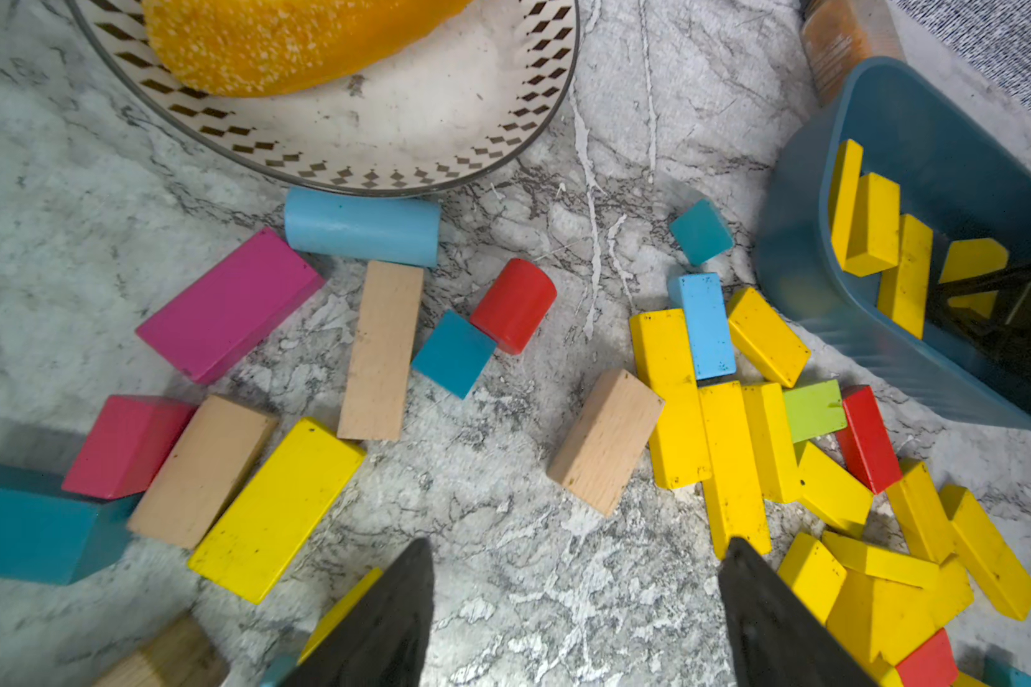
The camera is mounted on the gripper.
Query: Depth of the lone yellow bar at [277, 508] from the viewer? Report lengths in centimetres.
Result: 16.3 centimetres
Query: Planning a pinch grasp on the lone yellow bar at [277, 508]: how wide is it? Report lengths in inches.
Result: 1.2 inches
